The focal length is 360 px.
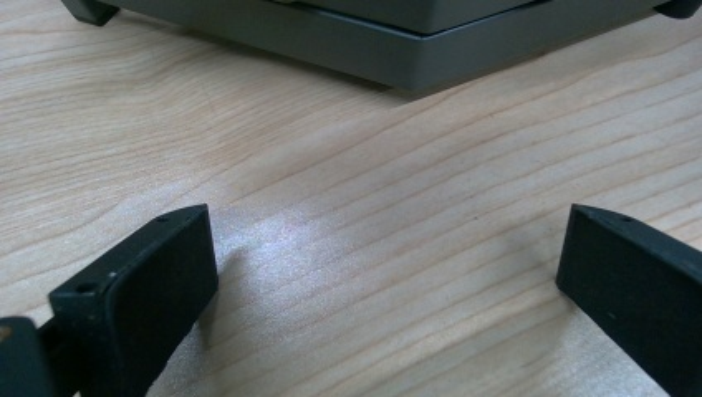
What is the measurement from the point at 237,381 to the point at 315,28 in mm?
97

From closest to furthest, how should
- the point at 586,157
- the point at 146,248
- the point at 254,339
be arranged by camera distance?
the point at 146,248
the point at 254,339
the point at 586,157

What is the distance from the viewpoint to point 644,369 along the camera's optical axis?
65mm

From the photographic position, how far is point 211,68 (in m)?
0.13

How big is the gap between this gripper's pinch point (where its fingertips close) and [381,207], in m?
0.008

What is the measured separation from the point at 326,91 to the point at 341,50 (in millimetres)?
21

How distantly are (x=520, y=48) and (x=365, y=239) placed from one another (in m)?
0.08

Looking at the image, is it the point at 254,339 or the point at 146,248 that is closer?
the point at 146,248

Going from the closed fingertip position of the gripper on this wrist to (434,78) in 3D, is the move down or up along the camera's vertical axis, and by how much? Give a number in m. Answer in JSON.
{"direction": "up", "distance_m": 0.045}

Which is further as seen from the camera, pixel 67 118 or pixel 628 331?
pixel 67 118

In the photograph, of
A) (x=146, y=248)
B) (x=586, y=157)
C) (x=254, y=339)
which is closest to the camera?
(x=146, y=248)

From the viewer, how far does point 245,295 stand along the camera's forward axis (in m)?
0.10

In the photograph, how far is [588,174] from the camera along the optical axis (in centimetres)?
11.2

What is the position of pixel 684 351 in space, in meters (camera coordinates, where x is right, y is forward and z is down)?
(0.054, 0.058, 0.025)

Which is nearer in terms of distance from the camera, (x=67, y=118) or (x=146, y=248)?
(x=146, y=248)

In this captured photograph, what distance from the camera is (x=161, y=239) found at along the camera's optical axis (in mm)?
67

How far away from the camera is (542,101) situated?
0.12 meters

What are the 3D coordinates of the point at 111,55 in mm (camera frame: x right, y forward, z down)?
(-91, 135, -54)

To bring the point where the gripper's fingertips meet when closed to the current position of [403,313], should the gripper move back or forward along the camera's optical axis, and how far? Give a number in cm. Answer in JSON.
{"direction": "back", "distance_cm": 2.0}

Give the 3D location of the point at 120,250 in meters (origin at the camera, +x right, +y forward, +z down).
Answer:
(-0.042, 0.065, 0.009)

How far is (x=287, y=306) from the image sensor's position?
0.10 m

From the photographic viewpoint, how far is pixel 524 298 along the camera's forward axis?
95mm

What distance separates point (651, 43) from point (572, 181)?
7.7 cm

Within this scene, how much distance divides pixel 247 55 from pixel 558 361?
0.456 ft

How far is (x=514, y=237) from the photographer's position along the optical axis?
0.10 meters

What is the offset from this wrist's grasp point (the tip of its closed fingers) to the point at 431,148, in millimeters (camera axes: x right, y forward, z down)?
(16, 3, -24)

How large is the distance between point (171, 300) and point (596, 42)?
168 millimetres
